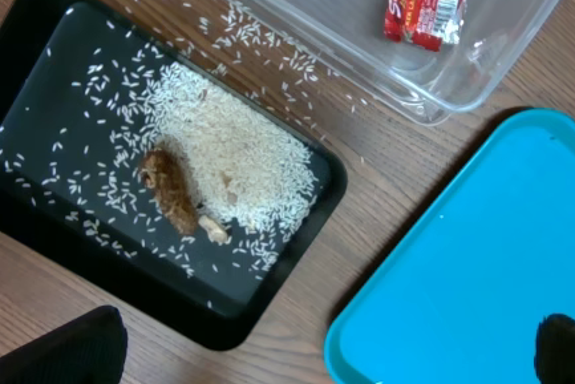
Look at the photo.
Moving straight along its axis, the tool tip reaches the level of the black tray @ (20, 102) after 26.0 cm.
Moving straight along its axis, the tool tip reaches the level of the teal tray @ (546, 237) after 25.3 cm.
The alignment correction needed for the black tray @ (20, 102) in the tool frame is 25.0 cm left and 2.3 cm down.
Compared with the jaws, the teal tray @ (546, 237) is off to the right.
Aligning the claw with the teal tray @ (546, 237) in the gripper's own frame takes 19.0 cm right and 14.5 cm down.
